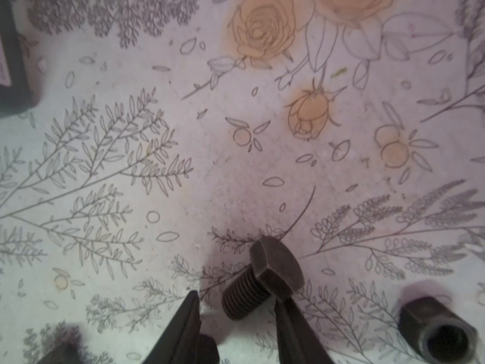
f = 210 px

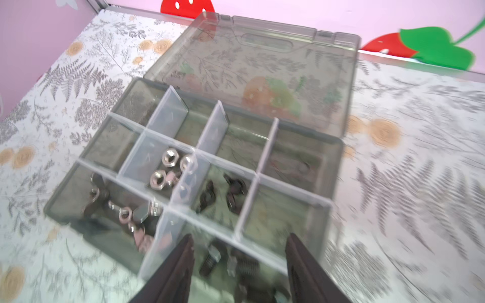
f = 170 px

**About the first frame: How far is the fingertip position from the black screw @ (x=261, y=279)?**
~2.2 centimeters

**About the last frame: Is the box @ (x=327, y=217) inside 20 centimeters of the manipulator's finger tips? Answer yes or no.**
yes

